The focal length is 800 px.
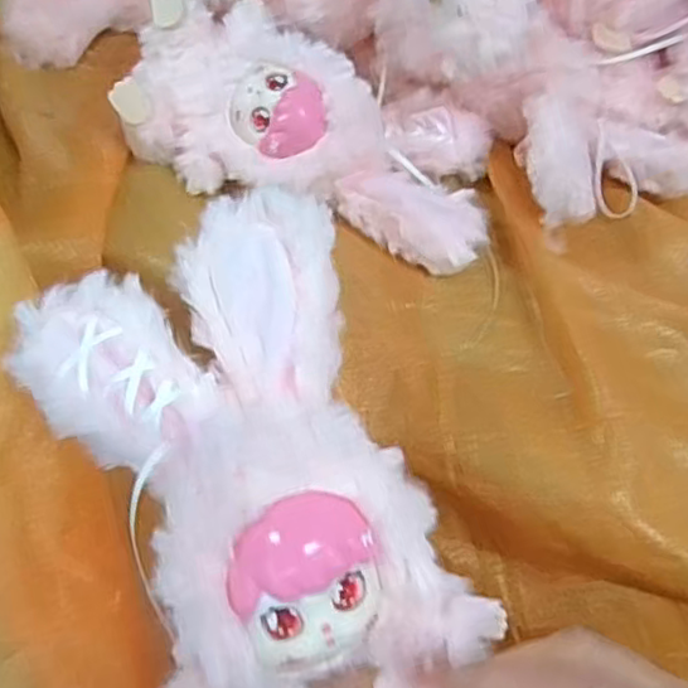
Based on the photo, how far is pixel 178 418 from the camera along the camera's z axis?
0.29 meters

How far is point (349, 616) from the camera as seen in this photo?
0.26m

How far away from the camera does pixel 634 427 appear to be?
0.38m

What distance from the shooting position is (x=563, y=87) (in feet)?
1.50

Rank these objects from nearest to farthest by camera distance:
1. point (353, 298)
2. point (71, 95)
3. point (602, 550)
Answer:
point (602, 550)
point (353, 298)
point (71, 95)

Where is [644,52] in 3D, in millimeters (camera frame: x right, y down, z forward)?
(187, -181, 502)

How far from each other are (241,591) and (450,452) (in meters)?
0.16

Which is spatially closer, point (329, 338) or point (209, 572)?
point (209, 572)

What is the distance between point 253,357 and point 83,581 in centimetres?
12.7

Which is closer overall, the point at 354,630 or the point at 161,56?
the point at 354,630

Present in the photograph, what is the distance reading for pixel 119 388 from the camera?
0.29m

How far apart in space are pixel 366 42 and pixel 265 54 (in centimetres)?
10.5

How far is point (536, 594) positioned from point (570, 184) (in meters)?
0.22

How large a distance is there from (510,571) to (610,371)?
4.67 inches

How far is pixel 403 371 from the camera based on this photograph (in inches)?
16.01

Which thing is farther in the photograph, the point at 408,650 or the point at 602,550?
the point at 602,550

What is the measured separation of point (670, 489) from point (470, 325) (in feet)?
0.41

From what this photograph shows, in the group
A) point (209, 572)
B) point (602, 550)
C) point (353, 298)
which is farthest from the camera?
point (353, 298)

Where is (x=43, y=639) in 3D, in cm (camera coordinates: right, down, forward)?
(-12.2, 12.0, 32.3)

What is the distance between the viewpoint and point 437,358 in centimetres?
41.5

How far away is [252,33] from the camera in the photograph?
46.6cm

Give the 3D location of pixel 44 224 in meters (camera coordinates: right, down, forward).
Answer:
(-0.166, -0.066, 0.440)

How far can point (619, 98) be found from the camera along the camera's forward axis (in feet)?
1.68
